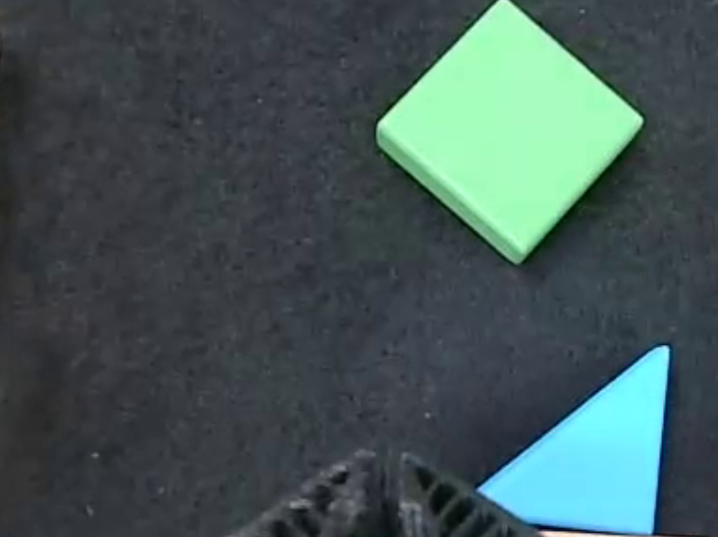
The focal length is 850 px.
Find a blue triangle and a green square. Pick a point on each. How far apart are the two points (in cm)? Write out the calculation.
Blue triangle: pixel (589, 475), depth ≈ 14.9 cm
Green square: pixel (506, 128), depth ≈ 15.6 cm
Offset in the image plane ≈ 6.4 cm
Depth offset = 15.6 - 14.9 = 0.7 cm
Distance = sqrt(offset in the image plane^2 + depth offset^2) = sqrt(6.4^2 + 0.7^2) = 6.4 cm
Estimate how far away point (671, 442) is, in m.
0.159
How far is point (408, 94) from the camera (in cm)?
15.5
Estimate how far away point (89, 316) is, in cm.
15.1
